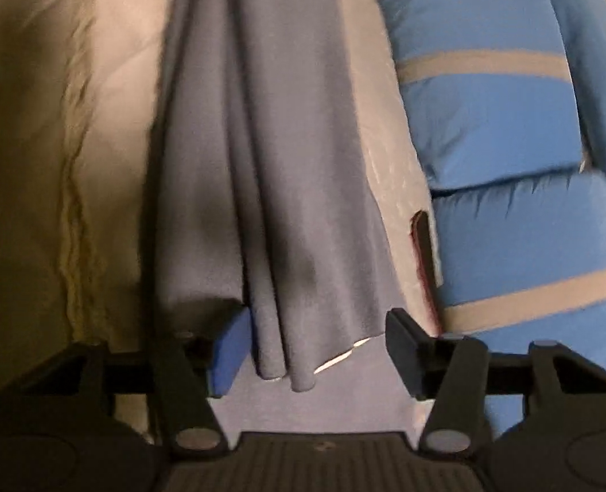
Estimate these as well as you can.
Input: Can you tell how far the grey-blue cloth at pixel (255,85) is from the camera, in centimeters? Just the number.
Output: 17.0
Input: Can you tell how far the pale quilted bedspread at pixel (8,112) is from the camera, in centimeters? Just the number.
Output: 11.5
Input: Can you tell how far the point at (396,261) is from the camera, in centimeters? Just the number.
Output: 44.7
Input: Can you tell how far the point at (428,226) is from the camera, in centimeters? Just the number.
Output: 55.1
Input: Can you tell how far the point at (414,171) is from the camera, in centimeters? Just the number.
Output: 55.8
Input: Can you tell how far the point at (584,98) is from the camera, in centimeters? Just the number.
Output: 64.7
